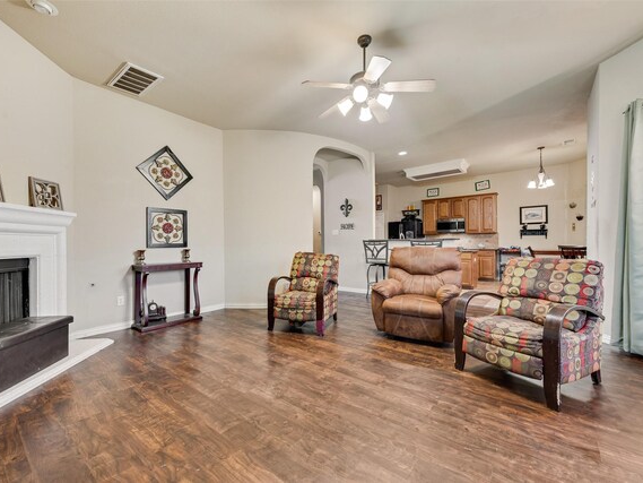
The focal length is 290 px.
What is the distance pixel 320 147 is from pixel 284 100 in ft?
4.86

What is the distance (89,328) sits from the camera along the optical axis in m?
3.17

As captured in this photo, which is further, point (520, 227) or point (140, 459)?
point (520, 227)

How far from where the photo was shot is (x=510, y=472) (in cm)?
135

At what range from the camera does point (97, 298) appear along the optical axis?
3259 mm

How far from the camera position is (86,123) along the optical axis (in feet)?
10.4

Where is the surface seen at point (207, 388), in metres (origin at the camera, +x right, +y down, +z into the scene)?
(-0.84, 1.07, 2.06)

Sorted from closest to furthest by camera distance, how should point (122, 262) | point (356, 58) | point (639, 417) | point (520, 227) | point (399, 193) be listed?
point (639, 417)
point (356, 58)
point (122, 262)
point (520, 227)
point (399, 193)

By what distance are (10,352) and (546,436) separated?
342cm

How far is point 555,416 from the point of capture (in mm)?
1782

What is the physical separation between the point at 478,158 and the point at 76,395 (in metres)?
7.33

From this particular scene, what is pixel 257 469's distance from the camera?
52.5 inches

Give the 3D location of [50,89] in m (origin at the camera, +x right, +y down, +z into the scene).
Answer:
(-2.73, -1.52, 2.77)

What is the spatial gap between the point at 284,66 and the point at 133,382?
3160mm

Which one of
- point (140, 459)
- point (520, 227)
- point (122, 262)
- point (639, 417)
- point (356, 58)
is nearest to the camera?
point (140, 459)

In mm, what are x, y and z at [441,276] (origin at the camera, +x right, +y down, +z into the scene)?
(1352, 398, 3335)

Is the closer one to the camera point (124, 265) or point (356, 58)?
point (356, 58)

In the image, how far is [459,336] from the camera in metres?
2.39

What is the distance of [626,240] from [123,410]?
4.28 metres

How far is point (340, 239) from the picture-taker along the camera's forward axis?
6.34 m

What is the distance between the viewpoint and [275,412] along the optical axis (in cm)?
178

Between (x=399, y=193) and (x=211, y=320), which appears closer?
(x=211, y=320)

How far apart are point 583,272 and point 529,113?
297 cm
